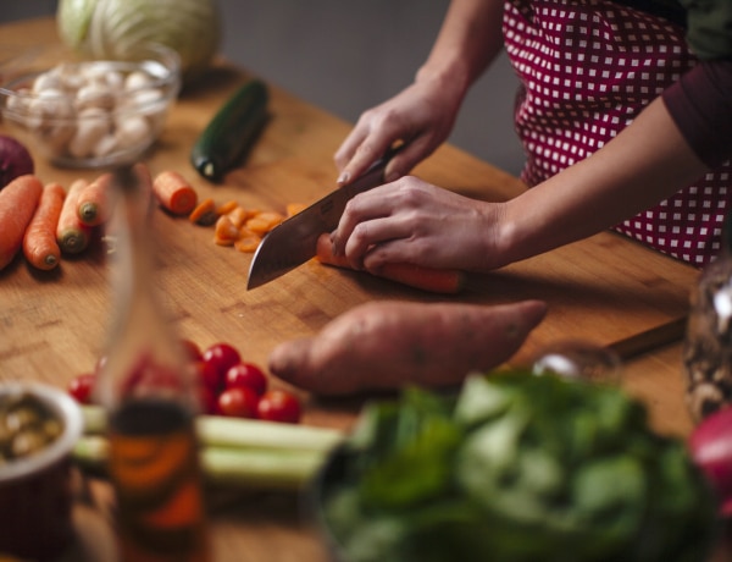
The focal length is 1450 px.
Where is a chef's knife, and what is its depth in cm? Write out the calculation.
Location: (308, 229)
Endpoints: (247, 282), (397, 149)
Size in the image = sqrt((397 - 247)^2 + (282 - 149)^2) = 200 px
Real size: about 17.0 cm
Depth = focal length * real size / size in the image = 1450 * 17.0 / 200 = 123.2 cm
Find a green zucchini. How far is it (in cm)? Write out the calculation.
Location: (231, 132)
Endpoints: (201, 175), (264, 83)
Size in the image = sqrt((264 - 201)^2 + (175 - 83)^2) = 112 px
Real size: about 11.5 cm
Depth = focal length * real size / size in the image = 1450 * 11.5 / 112 = 148.9 cm
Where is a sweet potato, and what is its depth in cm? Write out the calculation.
Location: (405, 345)
Endpoints: (271, 367), (542, 318)
Size in the image = sqrt((542 - 271)^2 + (367 - 318)^2) = 275 px
Real size: about 20.1 cm
Depth = focal length * real size / size in the image = 1450 * 20.1 / 275 = 106.0 cm
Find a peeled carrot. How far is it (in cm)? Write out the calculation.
Location: (400, 271)
Endpoints: (316, 251), (462, 286)
Size in the image = sqrt((462 - 316)^2 + (286 - 251)^2) = 150 px
Real size: about 12.5 cm
Depth = focal length * real size / size in the image = 1450 * 12.5 / 150 = 120.8 cm
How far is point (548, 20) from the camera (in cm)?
130.4
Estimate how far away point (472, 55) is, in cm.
145.6
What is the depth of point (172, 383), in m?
0.87
